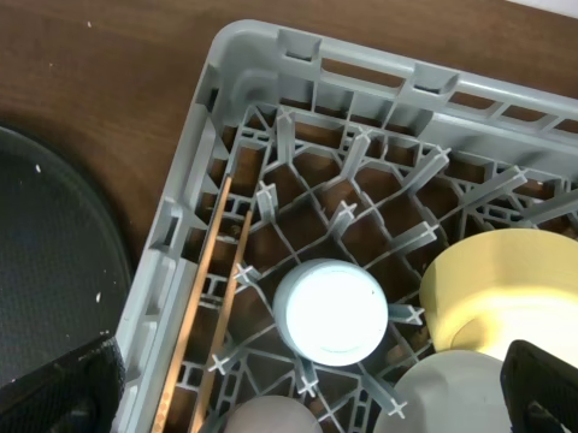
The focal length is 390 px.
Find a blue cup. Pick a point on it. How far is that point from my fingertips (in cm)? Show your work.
Where the fingertips would meet: at (306, 358), depth ≈ 9.5 cm
Blue cup: at (330, 314), depth ≈ 21.3 cm
Forward = object depth − fingertip depth = 21.3 − 9.5 = 11.8 cm
Right of the fingertips ≈ 1.3 cm
Down from the fingertips ≈ 1.9 cm
Distance = √(forward² + right² + down²) = √(11.8² + 1.3² + 1.9²) = 12.0 cm
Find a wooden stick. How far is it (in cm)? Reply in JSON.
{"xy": [225, 303], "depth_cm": 29.6}
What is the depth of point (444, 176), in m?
0.335
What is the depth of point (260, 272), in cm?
31.4
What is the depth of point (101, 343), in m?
0.087
